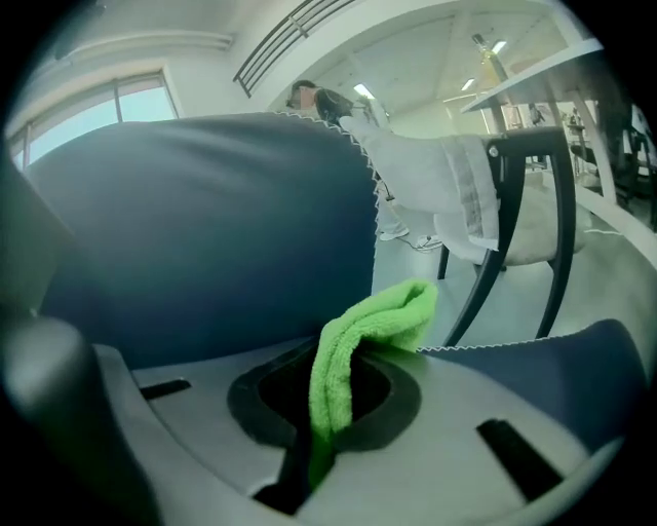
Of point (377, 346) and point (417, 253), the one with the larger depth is point (417, 253).
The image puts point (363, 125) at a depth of 0.242 m.
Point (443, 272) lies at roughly 0.696 m from the camera.
